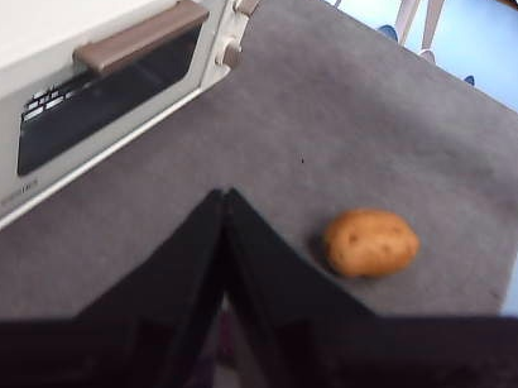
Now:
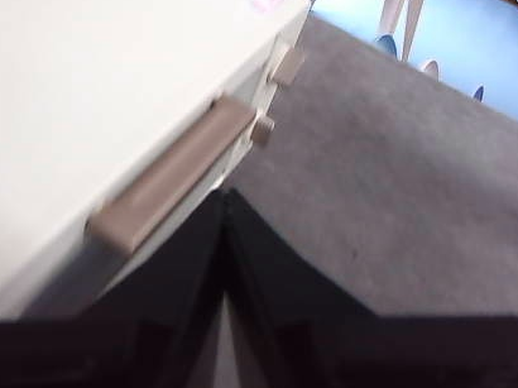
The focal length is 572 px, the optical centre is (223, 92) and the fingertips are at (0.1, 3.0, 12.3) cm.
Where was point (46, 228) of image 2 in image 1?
[38, 43]
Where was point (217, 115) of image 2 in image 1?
[180, 9]
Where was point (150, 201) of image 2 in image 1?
[119, 45]
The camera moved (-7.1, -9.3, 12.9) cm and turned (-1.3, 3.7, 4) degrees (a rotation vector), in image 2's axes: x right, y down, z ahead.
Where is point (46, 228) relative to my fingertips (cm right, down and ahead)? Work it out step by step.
Same point in image 1: (38, 43)
Lens distortion: small
With the camera's turn undone = (38, 43) rotated by (1.3, -3.7, -4) degrees = (-8, 43)
Disparity in y = 43 - 228 = -185 px
Pixels from centre = 43 - 92 = -49 px
Depth = (focal length * move down - pixels from centre * move ahead) / disparity = (572 * (-9.3) - (-49) * 12.9) / (-185) = (-5319.6 - (-632.1)) / (-185) = -4687.5 / (-185) = 25.3 cm
Right of the camera = (x - centre x) * depth / focal length = (46 - 223) * 25.3 / 572 = -7.8 cm
Down from the camera = (y - centre y) * depth / focal length = (228 - 92) * 25.3 / 572 = 6.0 cm
From the fingertips = (right, down, depth) - fingertips = (-7.8, 6.0, 25.3) - (0.1, 3.0, 12.3) = (-7.9, 3.0, 13.0) cm
Between the fingers? no
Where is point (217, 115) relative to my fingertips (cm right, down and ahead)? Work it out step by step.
Same point in image 1: (180, 9)
Lens distortion: small
With the camera's turn undone = (180, 9) rotated by (1.3, -3.7, -4) degrees = (136, 0)
Disparity in y = 0 - 115 = -115 px
Pixels from centre = 0 - 92 = -92 px
Depth = (focal length * move down - pixels from centre * move ahead) / disparity = (572 * (-9.3) - (-92) * 12.9) / (-115) = (-5319.6 - (-1186.8)) / (-115) = -4132.8 / (-115) = 35.9 cm
Right of the camera = (x - centre x) * depth / focal length = (217 - 223) * 35.9 / 572 = -0.4 cm
Down from the camera = (y - centre y) * depth / focal length = (115 - 92) * 35.9 / 572 = 1.4 cm
From the fingertips = (right, down, depth) - fingertips = (-0.4, 1.4, 35.9) - (0.1, 3.0, 12.3) = (-0.5, -1.6, 23.6) cm
Between the fingers? no
